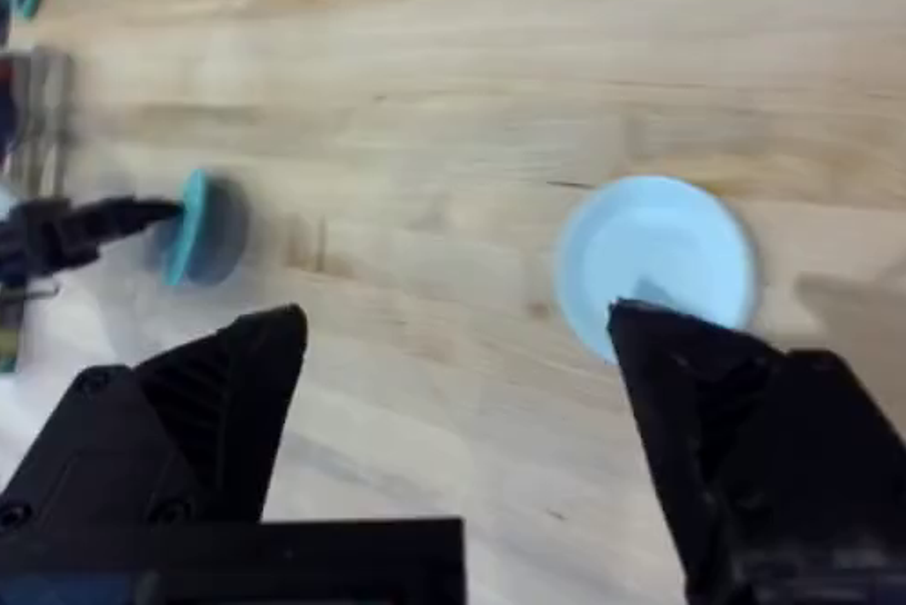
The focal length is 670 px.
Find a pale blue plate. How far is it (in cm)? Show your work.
Location: (652, 244)
Edges: (556, 287), (747, 236)
Span in the image = sqrt((747 - 556)^2 + (287 - 236)^2) = 198 px
Actual span ≈ 11.5 cm
Depth = focal length * actual span / span in the image = 670 * 11.5 / 198 = 38.9 cm
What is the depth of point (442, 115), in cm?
48.2
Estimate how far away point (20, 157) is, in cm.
76.0
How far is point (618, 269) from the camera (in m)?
0.401
